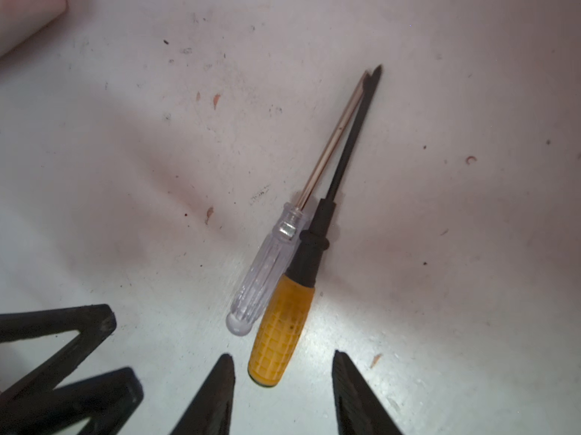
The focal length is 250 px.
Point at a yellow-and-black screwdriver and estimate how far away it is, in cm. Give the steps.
Location: (287, 311)
Edge pixels: (260, 384), (376, 67)
Size in pixels = √((376 - 260)² + (384 - 67)²) = 338 px
Physical size ≈ 16.2 cm
Distance = focal length × physical size / size in pixels = 250 × 16.2 / 338 = 12.0 cm
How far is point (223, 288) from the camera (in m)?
0.158
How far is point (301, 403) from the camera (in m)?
0.150
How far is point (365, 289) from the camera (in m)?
0.135
